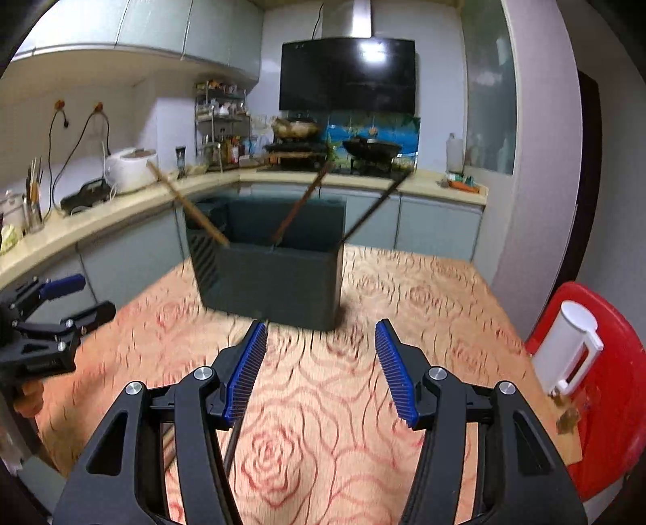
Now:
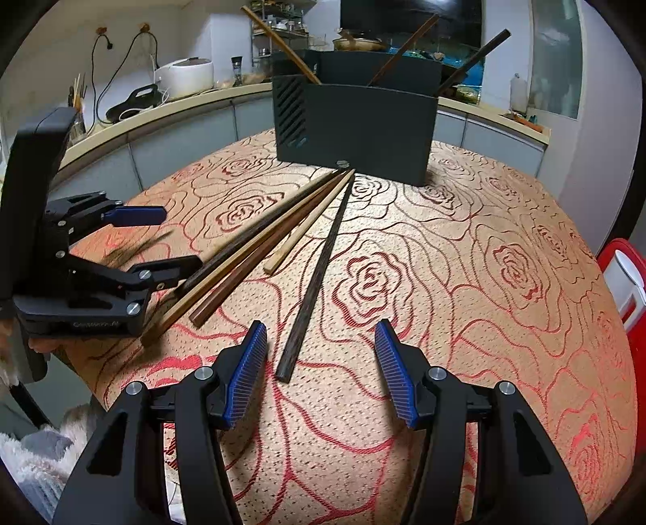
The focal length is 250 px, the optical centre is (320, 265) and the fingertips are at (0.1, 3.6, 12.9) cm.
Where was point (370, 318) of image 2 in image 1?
[267, 485]
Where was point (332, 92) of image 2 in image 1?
[238, 254]
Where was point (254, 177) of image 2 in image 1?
[182, 333]
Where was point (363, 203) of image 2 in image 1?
[270, 368]
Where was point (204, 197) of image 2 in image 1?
[143, 357]
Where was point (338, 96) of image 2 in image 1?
[243, 259]
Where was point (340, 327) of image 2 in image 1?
[247, 489]
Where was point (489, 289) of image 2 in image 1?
[374, 447]
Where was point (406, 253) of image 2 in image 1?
[300, 423]
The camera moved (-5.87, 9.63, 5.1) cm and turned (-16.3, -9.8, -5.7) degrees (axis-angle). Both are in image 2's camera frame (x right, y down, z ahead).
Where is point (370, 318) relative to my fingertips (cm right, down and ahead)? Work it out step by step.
In image 1: (267, 485)
Lens distortion: too large to triangulate
Depth ~ 14.1 cm
Right of the camera = (x - centre x) * depth / focal length = (370 - 320) * 14.1 / 250 = 2.8 cm
Down from the camera = (y - centre y) * depth / focal length = (318 - 265) * 14.1 / 250 = 3.0 cm
From the fingertips = (right, down, depth) - fingertips = (2.8, 3.0, 14.1) - (0.1, 3.6, 12.9) = (2.7, -0.6, 1.2) cm
Is that point where the fingertips would close? maybe
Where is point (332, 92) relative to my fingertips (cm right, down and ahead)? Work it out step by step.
In image 1: (238, 254)
Lens distortion: too large to triangulate
Depth ~ 23.7 cm
Right of the camera ~ 1.4 cm
Down from the camera ~ -20.0 cm
From the fingertips = (right, down, depth) - fingertips = (1.4, -20.0, 23.7) - (0.1, 3.6, 12.9) = (1.3, -23.6, 10.8) cm
Is that point where the fingertips would close? no
